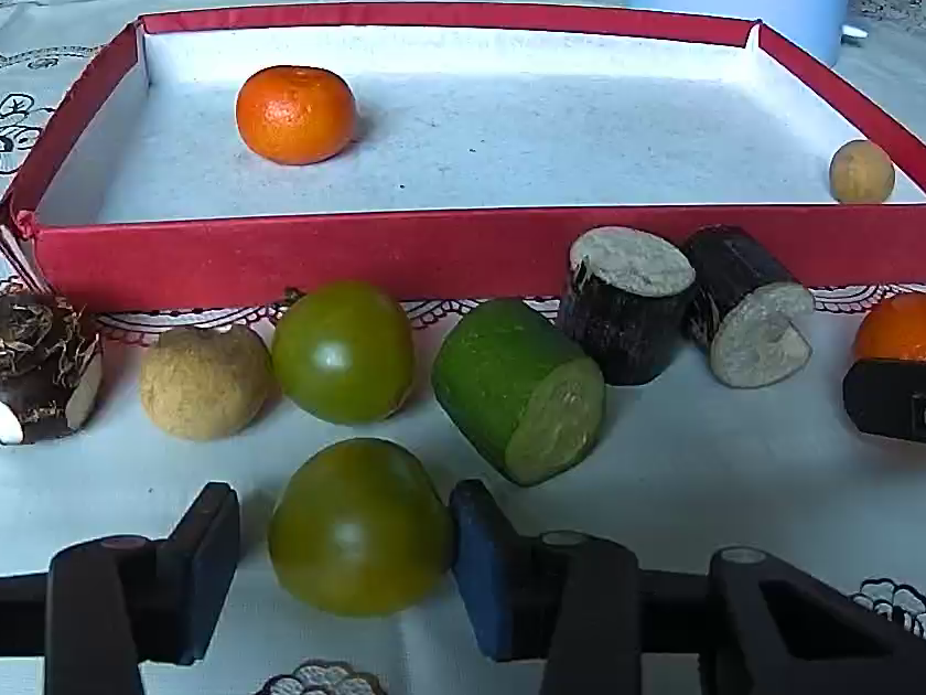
Input: Does the green tomato at x=362, y=524 come in wider than 1 centimetre?
Output: yes
Input: Quick one: the small tan fruit at x=202, y=385 narrower than 6 centimetres?
Output: yes
Input: in this photo, which way does the green tomato at x=362, y=524 have to slide to end up at the small tan fruit at x=202, y=385: right or left?
Output: left
Input: relative to the green tomato at x=362, y=524, is the small tan fruit at x=202, y=385 down or up in the photo
Output: up
